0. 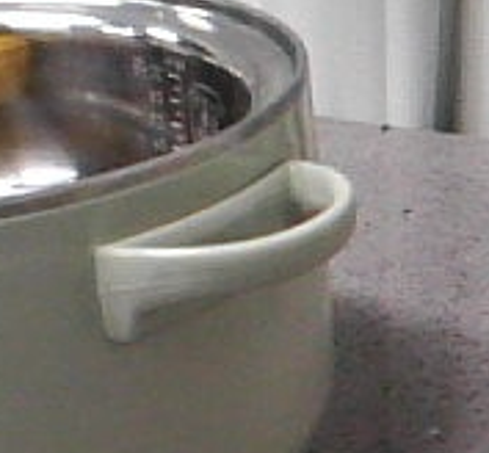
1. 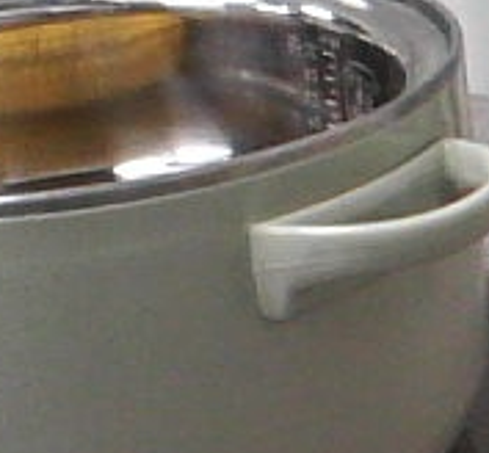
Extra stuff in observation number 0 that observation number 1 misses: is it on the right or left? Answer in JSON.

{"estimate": "right"}

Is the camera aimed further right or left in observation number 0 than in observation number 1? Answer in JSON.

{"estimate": "right"}

